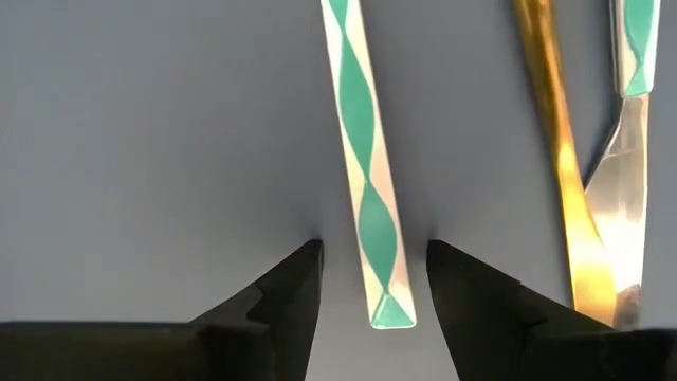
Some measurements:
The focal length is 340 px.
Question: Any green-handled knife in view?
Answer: Yes.

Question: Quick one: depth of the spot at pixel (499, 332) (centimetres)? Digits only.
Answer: 6.6

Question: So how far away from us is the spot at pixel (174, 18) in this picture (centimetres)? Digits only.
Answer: 8.2

